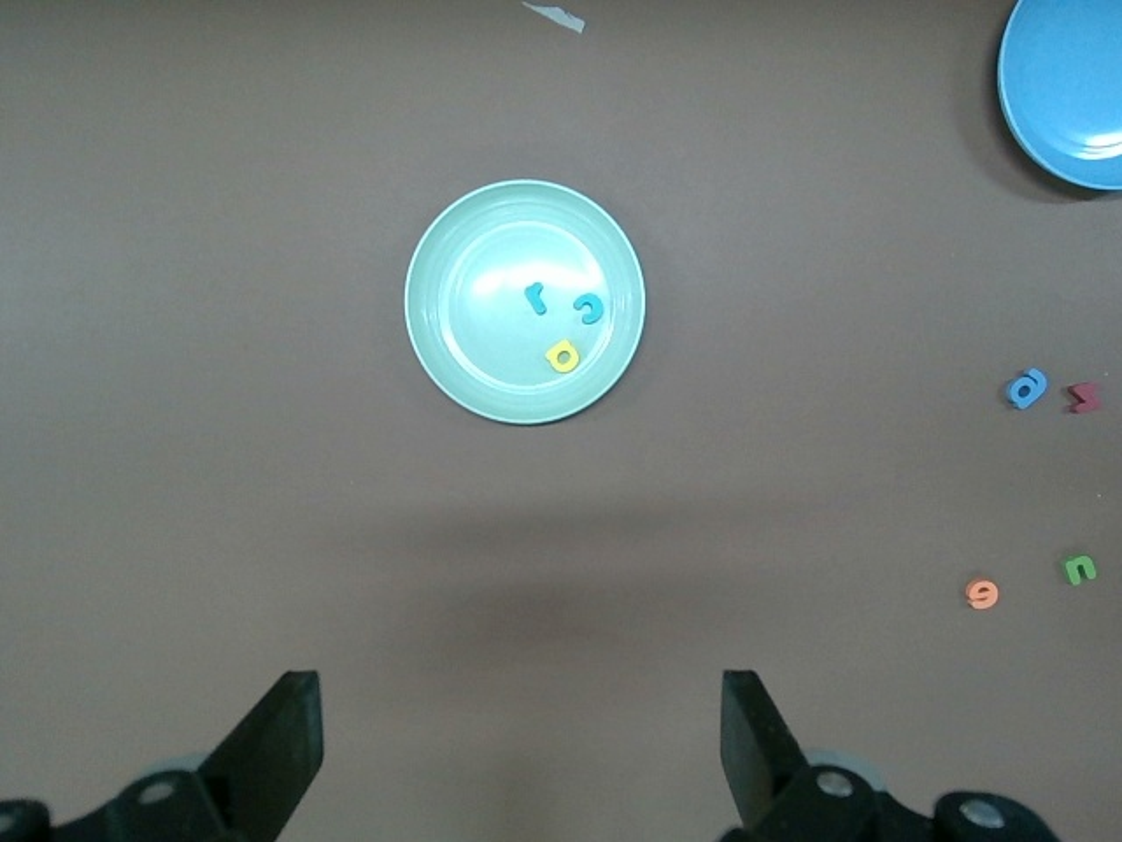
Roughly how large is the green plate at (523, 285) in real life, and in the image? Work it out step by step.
Real size ≈ 19.8 cm
Opposite edges: (525, 181), (525, 423)
Apparent size = 423 − 181 = 242 px
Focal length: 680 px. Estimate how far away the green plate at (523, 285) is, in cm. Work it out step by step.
Distance = focal length × real size ÷ apparent size = 680 × 19.8 ÷ 242 = 55.6 cm
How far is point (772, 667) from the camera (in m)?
0.616
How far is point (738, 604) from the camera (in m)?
0.610
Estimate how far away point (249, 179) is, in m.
0.572
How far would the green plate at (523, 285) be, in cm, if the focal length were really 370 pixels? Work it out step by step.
Distance = focal length × real size ÷ apparent size = 370 × 19.8 ÷ 242 = 30.3 cm
